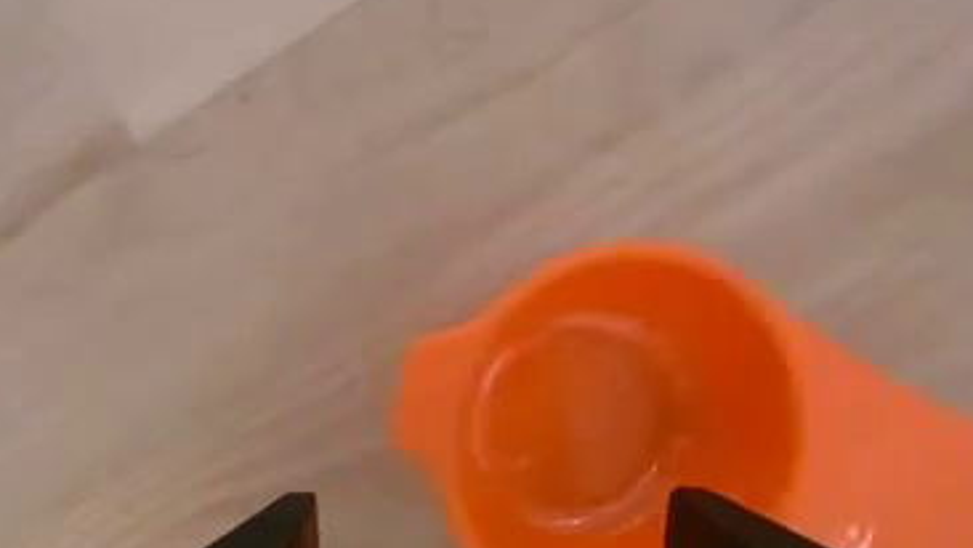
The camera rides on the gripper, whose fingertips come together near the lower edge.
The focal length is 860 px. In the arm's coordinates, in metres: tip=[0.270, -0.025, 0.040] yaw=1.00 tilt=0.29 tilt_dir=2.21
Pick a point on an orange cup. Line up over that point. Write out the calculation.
Orange cup: at (636, 384)
Spot straight below the gripper: (444, 475)
Offset right in the picture ≈ 0.036 m
Offset up in the picture ≈ 0.016 m
Picture right, in the arm's axes = (cos(yaw), sin(yaw)) = (cos(1.00), sin(1.00)) = (0.540, 0.841)
Picture up, in the arm's axes = (-sin(yaw), cos(yaw)) = (-0.841, 0.540)
Move = offset right * picture right + offset up * picture up = 0.036 * (0.540, 0.841) + 0.016 * (-0.841, 0.540) = (0.006, 0.039) m
New position = tip + move = (0.270, -0.025) + (0.006, 0.039) = (0.276, 0.014) m
Length of the move = sqrt(0.006^2 + 0.039^2) = 0.039 m
Already lined up (within 0.02 m)? 0.039 >= 0.02, so no
